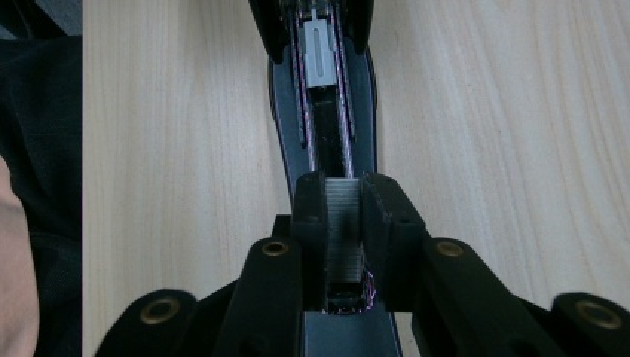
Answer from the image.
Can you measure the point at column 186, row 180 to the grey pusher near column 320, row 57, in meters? 0.096 m
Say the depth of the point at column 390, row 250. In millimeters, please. 76 mm
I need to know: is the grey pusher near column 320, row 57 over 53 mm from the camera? Yep
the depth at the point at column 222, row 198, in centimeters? 16.9 cm
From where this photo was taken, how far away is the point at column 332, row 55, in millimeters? 131 mm
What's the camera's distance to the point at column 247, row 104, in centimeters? 17.5 cm
